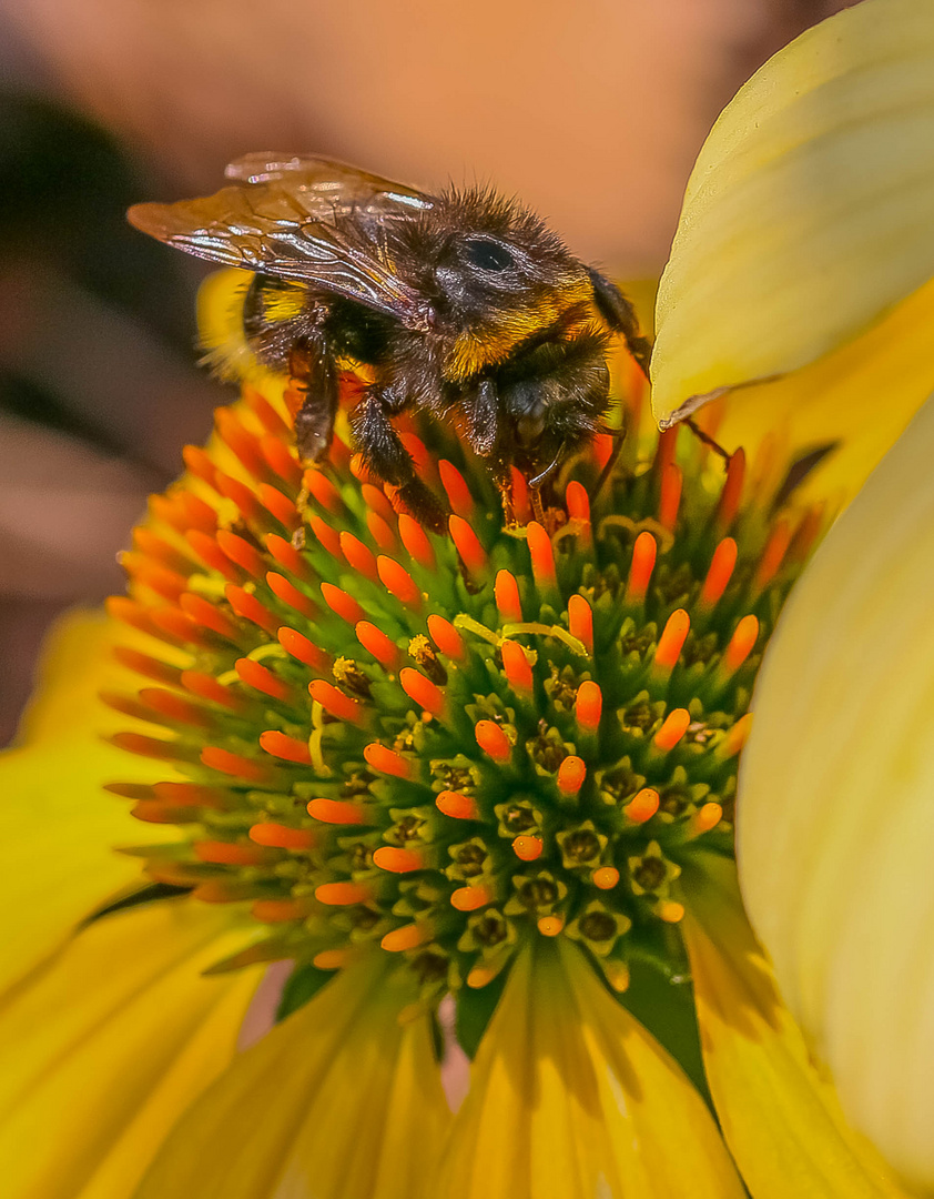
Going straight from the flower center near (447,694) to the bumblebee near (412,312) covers 16 millimeters.
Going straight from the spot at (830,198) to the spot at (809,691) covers 16 millimeters.
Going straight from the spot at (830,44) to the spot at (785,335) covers 10 millimeters.
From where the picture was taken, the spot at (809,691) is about 51 millimeters away.
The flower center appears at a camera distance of 70 millimeters.
